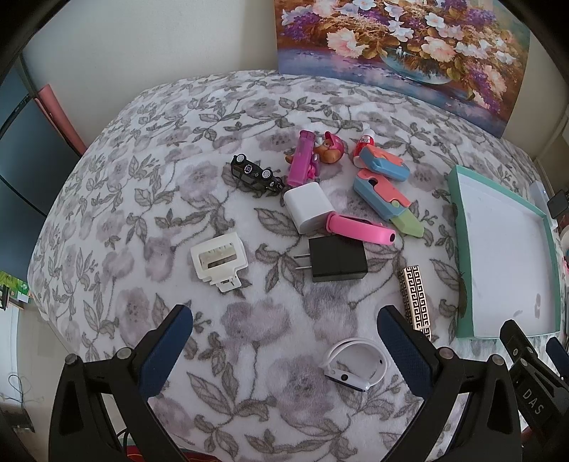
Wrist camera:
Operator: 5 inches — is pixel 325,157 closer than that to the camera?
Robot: No.
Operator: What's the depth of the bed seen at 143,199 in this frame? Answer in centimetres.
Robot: 27.4 centimetres.
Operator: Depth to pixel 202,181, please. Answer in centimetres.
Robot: 27.4 centimetres.
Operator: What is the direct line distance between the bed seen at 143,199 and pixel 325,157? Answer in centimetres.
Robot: 26.5 centimetres.
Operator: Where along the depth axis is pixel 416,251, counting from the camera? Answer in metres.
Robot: 0.214 metres.
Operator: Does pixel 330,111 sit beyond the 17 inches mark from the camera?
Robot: No.
